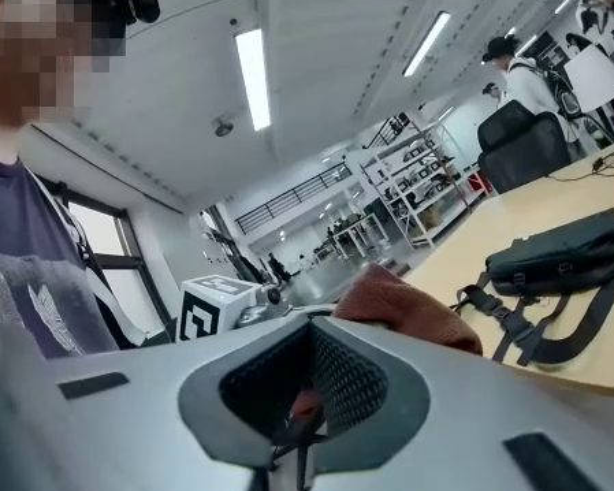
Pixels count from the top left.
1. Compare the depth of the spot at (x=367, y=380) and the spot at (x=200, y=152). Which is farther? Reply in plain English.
The spot at (x=200, y=152), it's more distant.
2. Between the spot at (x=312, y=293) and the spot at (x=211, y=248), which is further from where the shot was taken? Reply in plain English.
The farther one is the spot at (x=312, y=293).
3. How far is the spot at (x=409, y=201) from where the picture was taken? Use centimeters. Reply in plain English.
343cm from the camera.
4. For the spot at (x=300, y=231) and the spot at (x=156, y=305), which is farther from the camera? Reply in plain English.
The spot at (x=300, y=231) is more distant.
